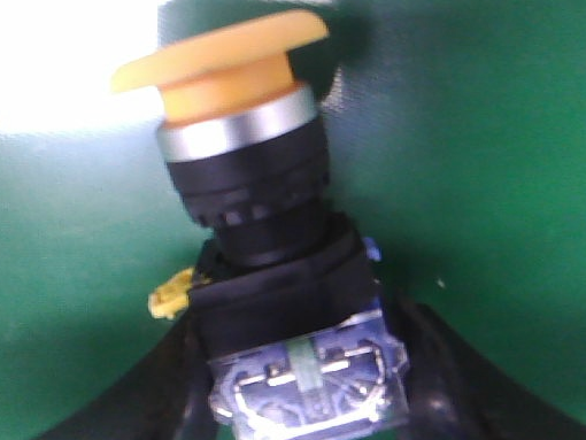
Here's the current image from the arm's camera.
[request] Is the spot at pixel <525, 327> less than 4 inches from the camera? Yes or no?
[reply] no
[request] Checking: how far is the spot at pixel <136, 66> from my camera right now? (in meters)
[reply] approximately 0.09 meters
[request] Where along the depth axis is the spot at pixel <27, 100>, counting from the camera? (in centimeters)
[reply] approximately 12 centimeters
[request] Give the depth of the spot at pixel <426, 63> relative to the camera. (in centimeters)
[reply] approximately 12 centimeters
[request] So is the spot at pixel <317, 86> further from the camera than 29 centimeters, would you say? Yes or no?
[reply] no
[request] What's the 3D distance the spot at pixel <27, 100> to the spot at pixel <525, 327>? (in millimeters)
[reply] approximately 124 millimeters
